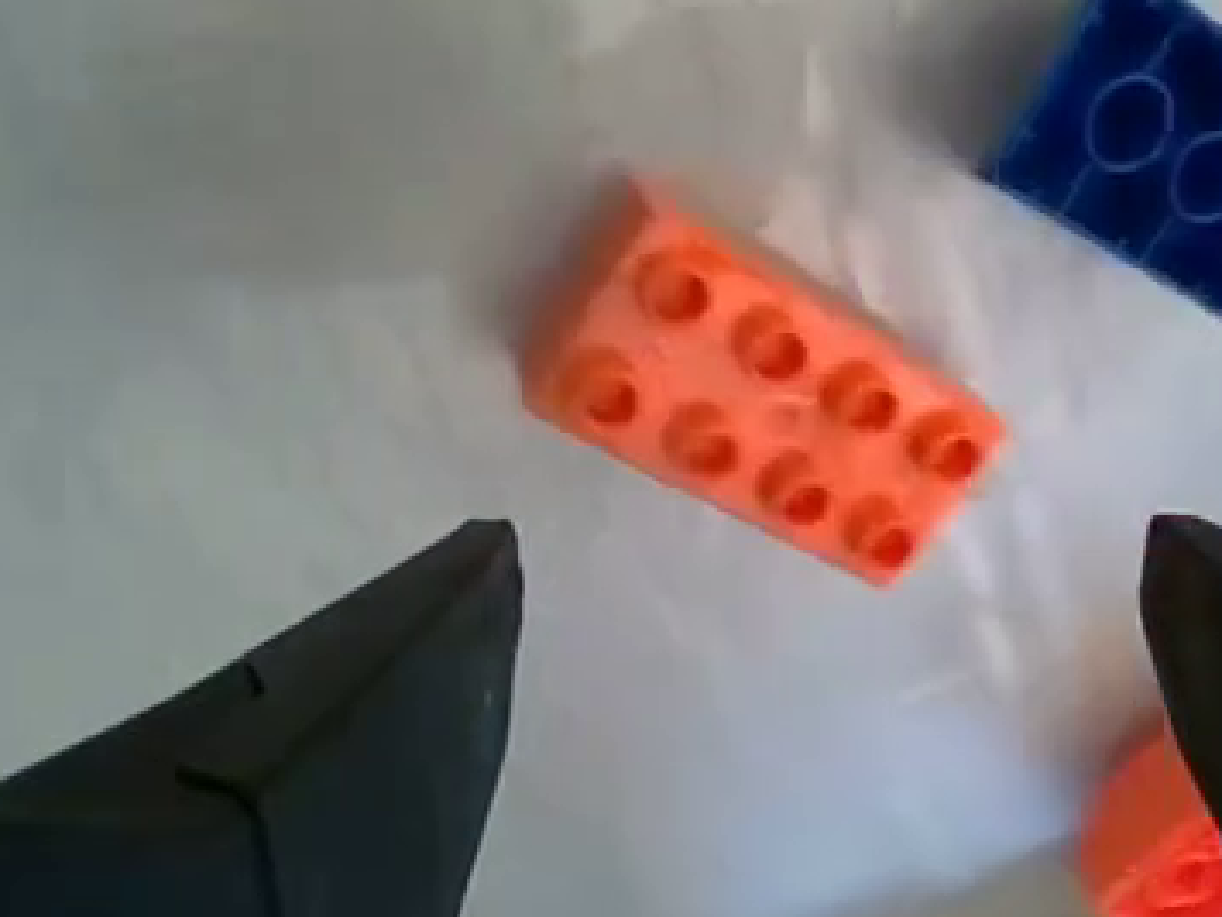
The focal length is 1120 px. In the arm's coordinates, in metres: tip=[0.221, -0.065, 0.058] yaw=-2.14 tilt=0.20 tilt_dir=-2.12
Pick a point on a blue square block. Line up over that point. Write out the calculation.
Blue square block: pixel (1172, 135)
Going straight down, the gripper lands at: (727, 409)
Offset right in the picture ≈ 0.061 m
Offset up in the picture ≈ 0.035 m
Picture right, in the arm's axes = (cos(yaw), sin(yaw)) = (cos(-2.14), sin(-2.14)) = (-0.539, -0.842)
Picture up, in the arm's axes = (-sin(yaw), cos(yaw)) = (0.842, -0.539)
Move = offset right × picture right + offset up × picture up = 0.061 × (-0.539, -0.842) + 0.035 × (0.842, -0.539) = (-0.003, -0.070) m
New position = tip + move = (0.221, -0.065) + (-0.003, -0.070) = (0.218, -0.135) m
Distance to move = √((-0.003)² + (-0.070)²) = 0.070 m
Lined up before moving (within 0.02 m)? 0.070 ≥ 0.02, so no
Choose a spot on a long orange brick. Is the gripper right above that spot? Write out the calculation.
Long orange brick: pixel (763, 420)
Going straight down, the gripper lands at: (727, 409)
Offset right in the picture ≈ 0.005 m
Offset up in the picture ≈ -0.003 m
Picture right, in the arm's axes = (cos(yaw), sin(yaw)) = (cos(-2.14), sin(-2.14)) = (-0.539, -0.842)
Picture up, in the arm's axes = (-sin(yaw), cos(yaw)) = (0.842, -0.539)
Move = offset right × picture right + offset up × picture up = 0.005 × (-0.539, -0.842) + (-0.003) × (0.842, -0.539) = (-0.005, -0.003) m
New position = tip + move = (0.221, -0.065) + (-0.005, -0.003) = (0.216, -0.068) m
Distance to move = √((-0.005)² + (-0.003)²) = 0.006 m
Lined up (within 0.02 m)? 0.006 < 0.02, so yes
